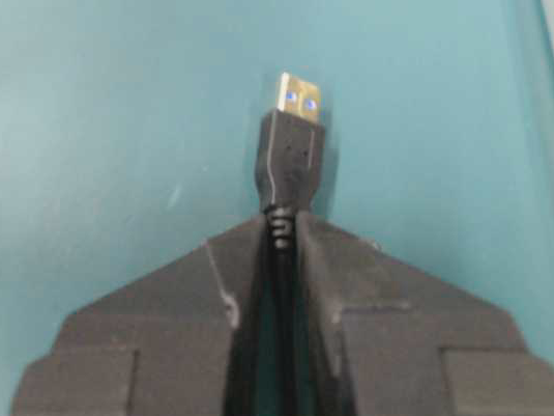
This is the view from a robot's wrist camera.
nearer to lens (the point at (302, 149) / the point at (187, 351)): the point at (187, 351)
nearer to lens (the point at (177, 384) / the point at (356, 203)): the point at (177, 384)
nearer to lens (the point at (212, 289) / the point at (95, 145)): the point at (212, 289)
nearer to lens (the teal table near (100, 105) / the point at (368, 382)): the point at (368, 382)
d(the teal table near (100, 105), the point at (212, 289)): 8.8 centimeters
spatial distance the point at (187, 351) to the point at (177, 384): 0.5 centimeters
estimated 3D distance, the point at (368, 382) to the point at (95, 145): 11.1 centimeters
